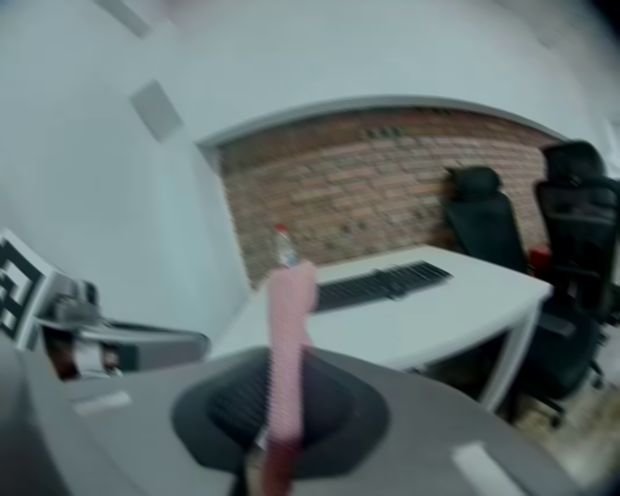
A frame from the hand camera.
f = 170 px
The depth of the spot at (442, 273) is 41.4 cm.
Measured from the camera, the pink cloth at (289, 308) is 9.2 cm away.
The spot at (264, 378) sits 7.1 cm from the camera.
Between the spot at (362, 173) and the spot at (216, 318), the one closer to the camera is the spot at (216, 318).
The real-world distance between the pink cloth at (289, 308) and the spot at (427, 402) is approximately 7.6 cm.
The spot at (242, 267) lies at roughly 82.3 cm from the camera.
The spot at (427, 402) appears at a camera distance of 4.5 cm.
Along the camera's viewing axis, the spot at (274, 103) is 58.7 cm out.
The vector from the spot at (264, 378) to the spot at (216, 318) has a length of 67.8 cm.
